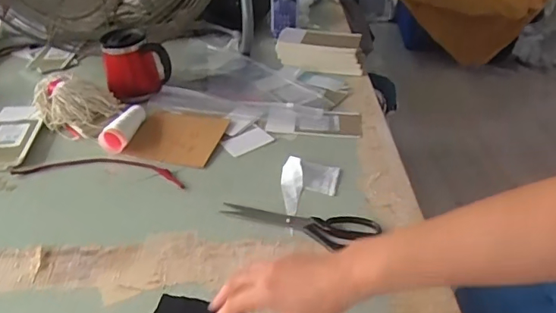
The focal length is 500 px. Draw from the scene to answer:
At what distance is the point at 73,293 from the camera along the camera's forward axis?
578 millimetres

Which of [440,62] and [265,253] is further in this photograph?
[440,62]

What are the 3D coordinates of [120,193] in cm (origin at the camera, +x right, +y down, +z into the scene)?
(-23.2, 5.5, 72.9)

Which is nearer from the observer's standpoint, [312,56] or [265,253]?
[265,253]

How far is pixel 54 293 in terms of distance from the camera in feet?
1.906

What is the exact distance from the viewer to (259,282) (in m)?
0.450

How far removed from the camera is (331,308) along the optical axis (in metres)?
0.423

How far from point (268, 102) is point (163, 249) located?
0.367m

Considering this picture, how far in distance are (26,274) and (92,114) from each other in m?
0.315

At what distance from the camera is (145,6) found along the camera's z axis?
1012 millimetres

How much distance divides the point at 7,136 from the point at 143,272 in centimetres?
36.4

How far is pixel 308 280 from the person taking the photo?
423 mm

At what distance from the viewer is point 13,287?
58.5cm

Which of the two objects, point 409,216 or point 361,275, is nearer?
point 361,275

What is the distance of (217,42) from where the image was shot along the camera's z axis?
42.23 inches

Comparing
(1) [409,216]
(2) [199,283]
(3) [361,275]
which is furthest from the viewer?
(1) [409,216]

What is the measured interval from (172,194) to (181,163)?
2.62 inches

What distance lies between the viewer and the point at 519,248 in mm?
386

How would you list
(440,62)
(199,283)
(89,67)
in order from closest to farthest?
1. (199,283)
2. (89,67)
3. (440,62)

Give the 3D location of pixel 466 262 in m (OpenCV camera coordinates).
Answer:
(0.150, 0.085, 0.400)

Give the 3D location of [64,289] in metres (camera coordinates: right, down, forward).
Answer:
(-0.252, 0.157, 0.584)

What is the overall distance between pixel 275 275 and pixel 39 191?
0.451 m

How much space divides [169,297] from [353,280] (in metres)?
0.256
